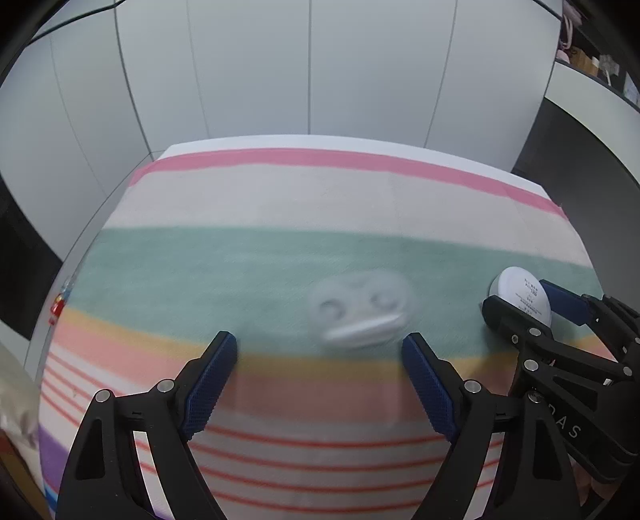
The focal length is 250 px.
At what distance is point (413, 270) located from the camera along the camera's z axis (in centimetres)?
14.8

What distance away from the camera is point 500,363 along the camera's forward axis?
0.112 meters

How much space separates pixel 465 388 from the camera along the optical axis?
0.069 metres

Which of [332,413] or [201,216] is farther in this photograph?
[201,216]

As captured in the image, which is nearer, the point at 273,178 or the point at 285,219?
the point at 285,219

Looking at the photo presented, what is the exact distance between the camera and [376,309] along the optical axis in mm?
131

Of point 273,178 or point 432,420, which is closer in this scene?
point 432,420

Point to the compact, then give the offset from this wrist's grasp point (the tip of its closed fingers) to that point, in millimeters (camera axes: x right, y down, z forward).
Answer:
[522,296], offset (139, -17, -7)

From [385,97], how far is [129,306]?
3.064ft

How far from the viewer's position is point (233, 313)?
0.424 feet

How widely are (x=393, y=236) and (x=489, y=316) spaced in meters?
0.085

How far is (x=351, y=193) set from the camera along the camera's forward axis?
0.188m

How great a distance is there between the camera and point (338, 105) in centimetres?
75.9

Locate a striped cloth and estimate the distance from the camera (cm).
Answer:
[280, 192], 18.7 cm

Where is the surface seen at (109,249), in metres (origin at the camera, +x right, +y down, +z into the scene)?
(-0.179, -0.018, 0.153)

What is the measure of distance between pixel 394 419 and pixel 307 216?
140 millimetres

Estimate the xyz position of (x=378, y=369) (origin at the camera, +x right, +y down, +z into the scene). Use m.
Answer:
(0.030, 0.050, 0.114)

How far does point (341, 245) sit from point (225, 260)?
75 mm

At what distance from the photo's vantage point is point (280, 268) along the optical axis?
0.481 ft
